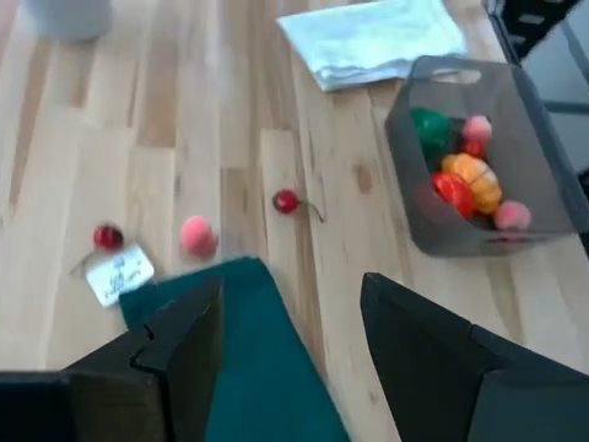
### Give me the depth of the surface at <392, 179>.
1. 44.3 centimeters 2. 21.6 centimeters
1

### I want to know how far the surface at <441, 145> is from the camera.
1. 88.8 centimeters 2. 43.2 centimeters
2

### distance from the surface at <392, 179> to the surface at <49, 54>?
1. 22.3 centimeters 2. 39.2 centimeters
2

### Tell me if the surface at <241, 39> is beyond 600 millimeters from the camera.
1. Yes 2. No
2

